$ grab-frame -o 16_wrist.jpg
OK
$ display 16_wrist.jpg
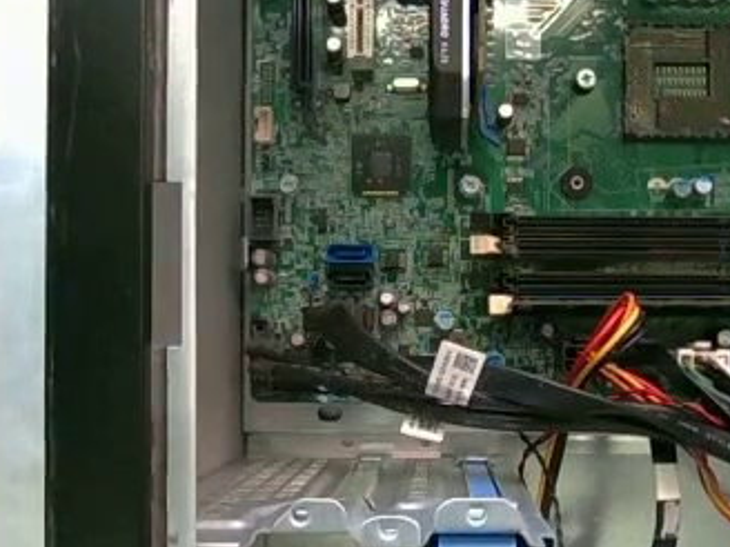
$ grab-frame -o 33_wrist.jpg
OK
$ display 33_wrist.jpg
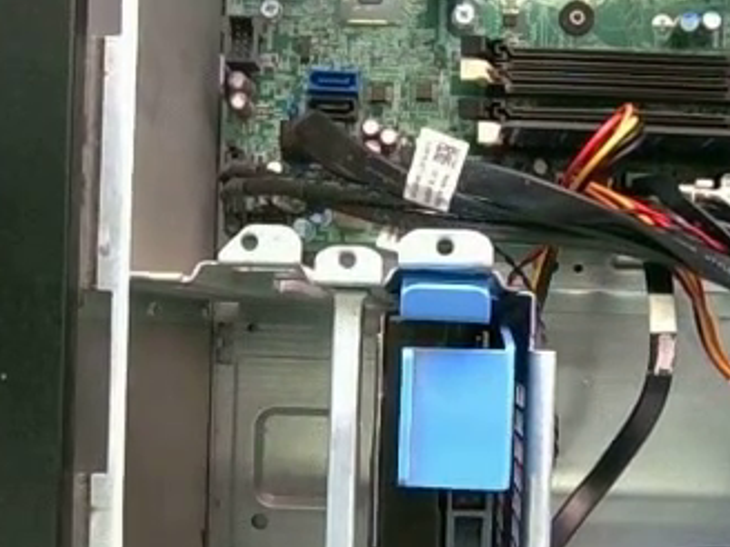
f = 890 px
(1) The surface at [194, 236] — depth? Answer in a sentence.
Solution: From the look of it, the surface at [194, 236] is 11.3 inches from the camera.
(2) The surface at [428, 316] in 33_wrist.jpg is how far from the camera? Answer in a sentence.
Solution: The surface at [428, 316] in 33_wrist.jpg lies at roughly 6.3 inches from the camera.
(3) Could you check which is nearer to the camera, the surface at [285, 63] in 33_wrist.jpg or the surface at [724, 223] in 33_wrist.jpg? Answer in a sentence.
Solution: In the depth comparison of the surface at [285, 63] in 33_wrist.jpg and the surface at [724, 223] in 33_wrist.jpg, the closer one is the surface at [724, 223] in 33_wrist.jpg.
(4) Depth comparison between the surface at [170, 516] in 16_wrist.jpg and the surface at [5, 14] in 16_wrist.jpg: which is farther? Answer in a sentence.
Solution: Ranking the surface at [170, 516] in 16_wrist.jpg and the surface at [5, 14] in 16_wrist.jpg by depth, the farther comes out as the surface at [5, 14] in 16_wrist.jpg.
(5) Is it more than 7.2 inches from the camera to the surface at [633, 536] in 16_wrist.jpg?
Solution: Yes.
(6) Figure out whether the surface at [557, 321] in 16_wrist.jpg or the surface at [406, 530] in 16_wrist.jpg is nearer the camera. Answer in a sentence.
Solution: From the camera's viewpoint, the closer of the surface at [406, 530] in 16_wrist.jpg and the surface at [557, 321] in 16_wrist.jpg is the surface at [406, 530] in 16_wrist.jpg.
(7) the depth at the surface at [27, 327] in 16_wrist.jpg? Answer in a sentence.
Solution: Relative to the camera, the surface at [27, 327] in 16_wrist.jpg sits at a depth of 13.7 inches.
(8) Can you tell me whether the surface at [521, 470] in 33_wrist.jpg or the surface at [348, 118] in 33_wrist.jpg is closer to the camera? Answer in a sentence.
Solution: Of the surface at [521, 470] in 33_wrist.jpg and the surface at [348, 118] in 33_wrist.jpg, the shallower in depth is the surface at [521, 470] in 33_wrist.jpg.
